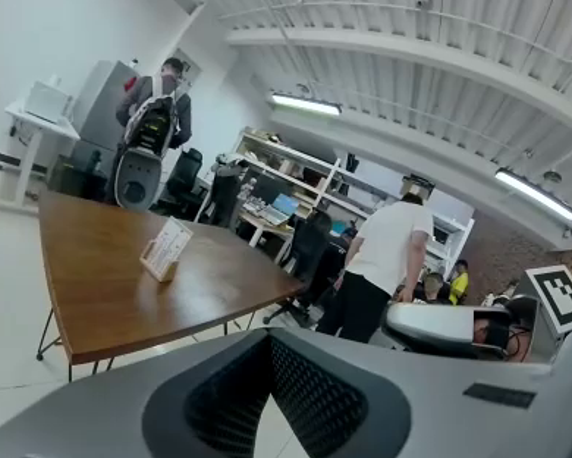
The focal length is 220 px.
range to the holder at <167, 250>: 514 mm
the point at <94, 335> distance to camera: 253 mm
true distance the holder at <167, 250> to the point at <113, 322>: 239 mm
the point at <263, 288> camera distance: 805 mm
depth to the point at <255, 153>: 4238 mm
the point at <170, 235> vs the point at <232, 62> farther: the point at <232, 62>
